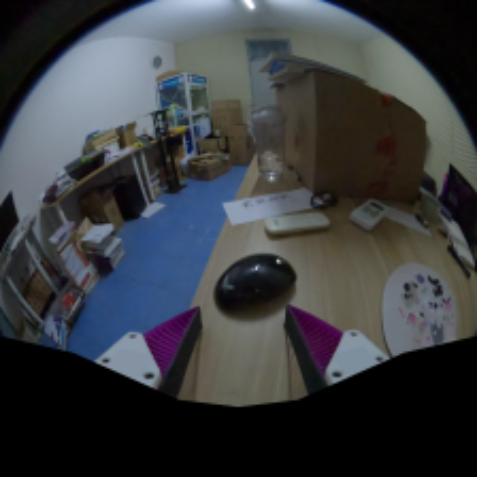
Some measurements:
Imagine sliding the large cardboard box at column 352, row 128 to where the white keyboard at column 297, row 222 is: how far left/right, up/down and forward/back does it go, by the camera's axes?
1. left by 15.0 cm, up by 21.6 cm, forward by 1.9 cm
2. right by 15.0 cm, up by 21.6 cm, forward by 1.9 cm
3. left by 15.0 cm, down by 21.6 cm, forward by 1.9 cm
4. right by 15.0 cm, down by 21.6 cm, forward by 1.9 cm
3
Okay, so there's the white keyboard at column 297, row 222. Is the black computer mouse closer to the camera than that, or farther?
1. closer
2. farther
1
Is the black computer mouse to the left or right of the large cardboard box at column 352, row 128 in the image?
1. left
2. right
1
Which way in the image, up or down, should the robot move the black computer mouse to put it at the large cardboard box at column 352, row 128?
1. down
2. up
2
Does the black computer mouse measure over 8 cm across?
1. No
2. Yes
1
